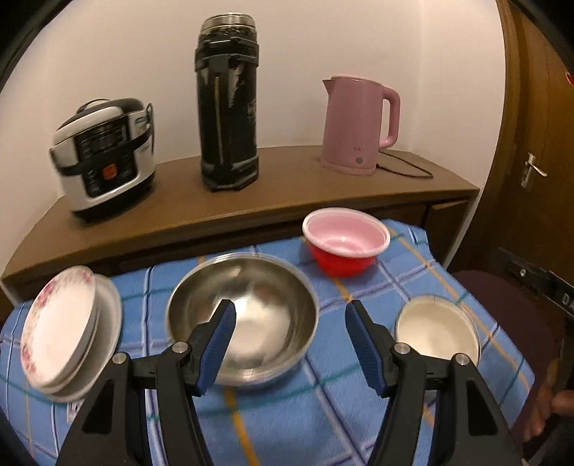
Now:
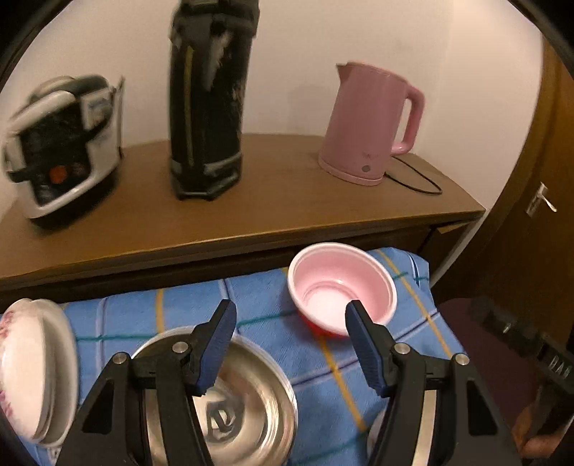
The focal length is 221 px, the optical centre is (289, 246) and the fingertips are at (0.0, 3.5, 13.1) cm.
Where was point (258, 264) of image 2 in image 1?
[279, 234]
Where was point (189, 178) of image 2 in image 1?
[220, 174]
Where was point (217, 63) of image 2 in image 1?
[234, 88]
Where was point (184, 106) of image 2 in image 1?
[216, 117]
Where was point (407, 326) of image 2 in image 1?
[407, 271]
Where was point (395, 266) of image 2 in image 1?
[393, 231]
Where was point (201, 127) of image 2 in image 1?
[228, 134]
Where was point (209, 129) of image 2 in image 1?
[233, 136]
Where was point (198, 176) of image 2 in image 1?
[227, 172]
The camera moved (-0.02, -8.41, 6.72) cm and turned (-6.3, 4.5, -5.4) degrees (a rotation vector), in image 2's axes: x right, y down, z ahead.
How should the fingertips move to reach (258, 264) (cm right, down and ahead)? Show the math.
Same point in image 1: (279, 234)
Lens distortion: small
Corrected for the turn = (279, 234) rotated by (6.3, -4.5, 5.4) degrees = (264, 208)
Shift in y = 208 - 264 = -56 px
Pixels from centre = 208 - 246 = -38 px
Depth = (focal length * move down - pixels from centre * move ahead) / shift = (221 * (-8.41) - (-38) * 6.72) / (-56) = (-1858.61 - (-255.36)) / (-56) = -1603.25 / (-56) = 28.6 cm
Right of the camera = (x - centre x) * depth / focal length = (258 - 289) * 28.6 / 221 = -4.0 cm
Down from the camera = (y - centre y) * depth / focal length = (264 - 246) * 28.6 / 221 = 2.3 cm
Offset = (right, down, depth) - fingertips = (-4.0, 2.3, 28.6) - (0.0, 3.5, 13.1) = (-4.0, -1.2, 15.5) cm
Would the fingertips close on that exact spot? no
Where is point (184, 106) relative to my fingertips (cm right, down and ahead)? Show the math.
Same point in image 1: (216, 117)
Lens distortion: significant, but it mostly cancels in the depth
Corrected for the turn = (216, 117) rotated by (6.3, -4.5, 5.4) degrees = (205, 69)
Shift in y = 69 - 106 = -37 px
Pixels from centre = 69 - 246 = -177 px
Depth = (focal length * move down - pixels from centre * move ahead) / shift = (221 * (-8.41) - (-177) * 6.72) / (-37) = (-1858.61 - (-1189.44)) / (-37) = -669.17 / (-37) = 18.1 cm
Right of the camera ≈ -11.2 cm
Down from the camera ≈ -15.0 cm
Offset = (right, down, depth) - fingertips = (-11.2, -15.0, 18.1) - (0.0, 3.5, 13.1) = (-11.2, -18.5, 5.0) cm
Would the fingertips close on that exact spot? no
